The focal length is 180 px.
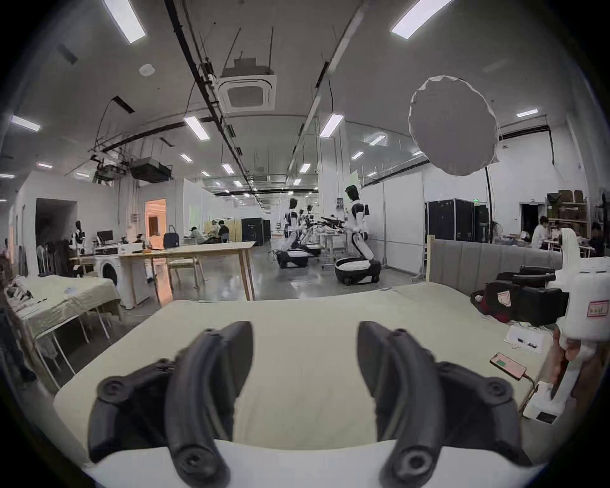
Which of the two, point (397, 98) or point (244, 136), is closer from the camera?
point (397, 98)

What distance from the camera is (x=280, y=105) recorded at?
4795 mm

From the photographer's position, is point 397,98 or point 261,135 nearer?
point 397,98

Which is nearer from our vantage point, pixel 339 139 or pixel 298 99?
pixel 298 99

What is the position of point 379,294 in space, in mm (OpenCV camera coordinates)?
(500, 341, 1130)

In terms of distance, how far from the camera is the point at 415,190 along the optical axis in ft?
8.448

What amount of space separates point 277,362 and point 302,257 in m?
3.385

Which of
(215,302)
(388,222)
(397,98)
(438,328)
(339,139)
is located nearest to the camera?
(438,328)

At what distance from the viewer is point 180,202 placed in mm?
5643

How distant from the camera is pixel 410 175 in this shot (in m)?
2.640

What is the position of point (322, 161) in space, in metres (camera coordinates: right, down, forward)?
(0.589, -2.897, 5.871)

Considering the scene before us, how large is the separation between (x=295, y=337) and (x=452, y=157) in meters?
1.727

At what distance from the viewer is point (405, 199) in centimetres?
280.6

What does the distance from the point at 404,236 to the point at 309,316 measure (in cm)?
272.7

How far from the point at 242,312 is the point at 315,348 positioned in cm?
50.8

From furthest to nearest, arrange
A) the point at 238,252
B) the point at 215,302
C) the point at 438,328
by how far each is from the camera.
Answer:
the point at 238,252 > the point at 215,302 > the point at 438,328

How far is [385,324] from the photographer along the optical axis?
0.750 m

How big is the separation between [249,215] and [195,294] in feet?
19.176

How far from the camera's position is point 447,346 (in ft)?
1.596

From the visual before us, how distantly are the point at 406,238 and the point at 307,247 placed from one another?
2660 mm

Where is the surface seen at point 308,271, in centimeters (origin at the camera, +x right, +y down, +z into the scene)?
(5.3, 54.8, 367.5)

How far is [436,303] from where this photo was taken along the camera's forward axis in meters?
0.848

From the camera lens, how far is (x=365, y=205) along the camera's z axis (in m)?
2.608
